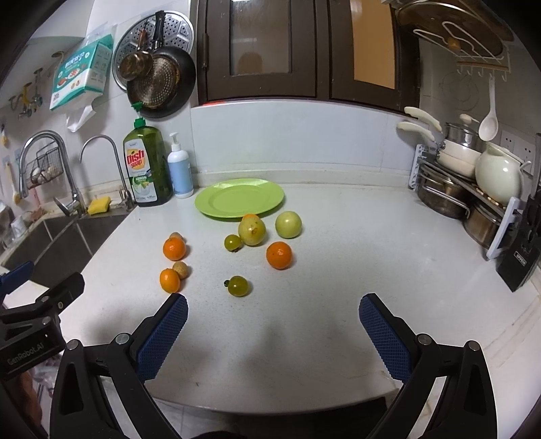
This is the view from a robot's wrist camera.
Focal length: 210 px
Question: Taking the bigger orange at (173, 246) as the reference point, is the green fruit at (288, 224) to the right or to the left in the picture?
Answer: right

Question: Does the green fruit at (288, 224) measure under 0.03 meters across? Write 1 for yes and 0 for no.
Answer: 0

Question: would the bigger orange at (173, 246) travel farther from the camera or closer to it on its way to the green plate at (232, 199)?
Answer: farther

